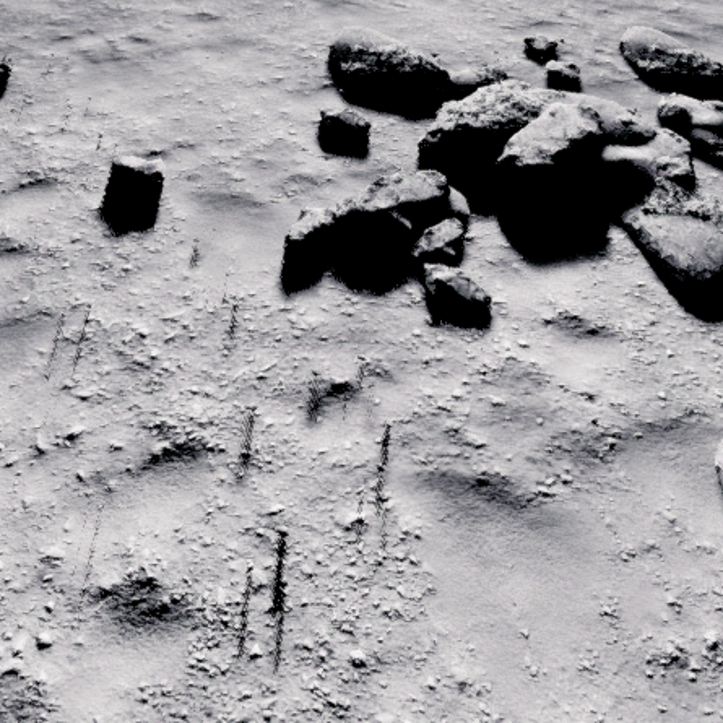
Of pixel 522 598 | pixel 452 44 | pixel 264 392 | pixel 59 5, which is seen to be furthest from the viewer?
pixel 59 5

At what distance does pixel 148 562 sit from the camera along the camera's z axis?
367cm

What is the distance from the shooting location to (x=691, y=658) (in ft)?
11.5

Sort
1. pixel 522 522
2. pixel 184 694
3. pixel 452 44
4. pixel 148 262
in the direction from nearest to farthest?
pixel 184 694 → pixel 522 522 → pixel 148 262 → pixel 452 44

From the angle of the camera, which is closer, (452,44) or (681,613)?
(681,613)

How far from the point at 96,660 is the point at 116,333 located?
2.64 meters

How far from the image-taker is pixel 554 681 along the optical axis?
134 inches

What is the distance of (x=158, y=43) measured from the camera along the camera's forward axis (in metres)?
8.01

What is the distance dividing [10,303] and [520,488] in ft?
16.3

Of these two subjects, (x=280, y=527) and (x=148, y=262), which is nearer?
(x=280, y=527)

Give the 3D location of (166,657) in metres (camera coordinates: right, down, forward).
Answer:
(-1.23, 1.84, 3.36)

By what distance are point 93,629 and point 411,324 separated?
3366 millimetres

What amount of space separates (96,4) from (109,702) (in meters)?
10.7

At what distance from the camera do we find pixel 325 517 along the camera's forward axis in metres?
3.88

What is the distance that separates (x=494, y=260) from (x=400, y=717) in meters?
4.04

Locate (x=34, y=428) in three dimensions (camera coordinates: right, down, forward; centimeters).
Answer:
(-267, 53, 423)

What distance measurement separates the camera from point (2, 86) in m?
7.39

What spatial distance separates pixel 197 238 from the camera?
5.34 metres

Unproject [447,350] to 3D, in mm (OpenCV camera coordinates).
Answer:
(774, -117, 4742)

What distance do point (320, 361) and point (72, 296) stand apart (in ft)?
8.49

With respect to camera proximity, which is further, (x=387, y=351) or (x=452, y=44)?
(x=452, y=44)

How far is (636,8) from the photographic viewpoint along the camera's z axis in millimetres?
9376

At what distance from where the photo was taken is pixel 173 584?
3596mm
